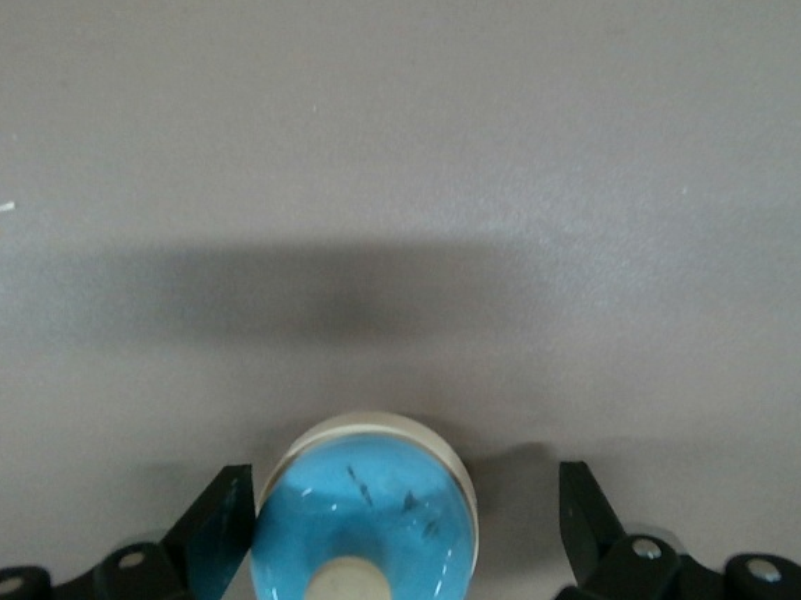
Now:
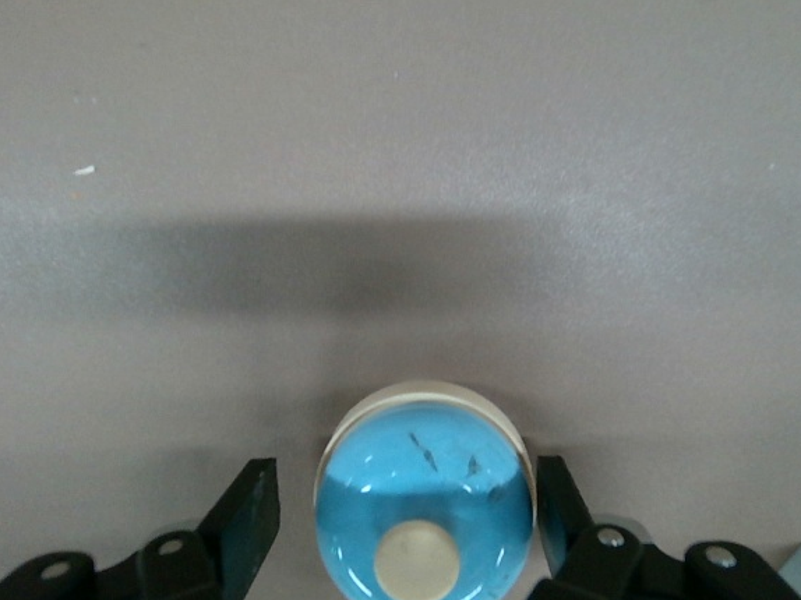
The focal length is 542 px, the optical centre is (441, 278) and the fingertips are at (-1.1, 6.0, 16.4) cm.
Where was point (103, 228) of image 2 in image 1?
[23, 264]
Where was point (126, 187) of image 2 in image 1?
[48, 222]
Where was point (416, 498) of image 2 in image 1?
[349, 534]
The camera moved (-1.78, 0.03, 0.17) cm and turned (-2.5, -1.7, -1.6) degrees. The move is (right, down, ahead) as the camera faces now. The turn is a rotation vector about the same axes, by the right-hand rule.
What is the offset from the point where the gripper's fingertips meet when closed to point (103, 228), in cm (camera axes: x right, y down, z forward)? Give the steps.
Match in image 1: (23, 264)
Lens distortion: small
With the camera's turn undone = (23, 264) rotated by (2.5, 1.7, 1.6) degrees = (48, 230)
Parallax in x = 48 − 103 = -55 px
Pixels from centre = 48 − 441 = -393 px
Depth = (focal length × move right − pixels from centre × move ahead) ÷ parallax = (542 × (-1.78) − (-393) × 0.17) ÷ (-55) = (-964.76 − (-66.81)) ÷ (-55) = -897.95 ÷ (-55) = 16.3 cm
Right of the camera = (x − centre x) × depth ÷ focal length = (103 − 441) × 16.3 ÷ 542 = -10.2 cm
Down from the camera = (y − centre y) × depth ÷ focal length = (228 − 278) × 16.3 ÷ 542 = -1.5 cm
From the fingertips = (right, down, depth) − fingertips = (-10.2, -1.5, 16.3) − (-1.1, 6.0, 16.4) = (-9.1, -7.5, -0.1) cm
Between the fingers? no
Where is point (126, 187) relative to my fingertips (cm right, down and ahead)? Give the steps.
Match in image 1: (48, 222)
Lens distortion: small
With the camera's turn undone = (48, 222) rotated by (2.5, 1.7, 1.6) degrees = (72, 189)
Parallax in x = 72 − 126 = -54 px
Pixels from centre = 72 − 441 = -369 px
Depth = (focal length × move right − pixels from centre × move ahead) ÷ parallax = (542 × (-1.78) − (-369) × 0.17) ÷ (-54) = (-964.76 − (-62.73)) ÷ (-54) = -902.03 ÷ (-54) = 16.7 cm
Right of the camera = (x − centre x) × depth ÷ focal length = (126 − 441) × 16.7 ÷ 542 = -9.7 cm
Down from the camera = (y − centre y) × depth ÷ focal length = (187 − 278) × 16.7 ÷ 542 = -2.8 cm
From the fingertips = (right, down, depth) − fingertips = (-9.7, -2.8, 16.7) − (-1.1, 6.0, 16.4) = (-8.6, -8.8, 0.3) cm
Between the fingers? no
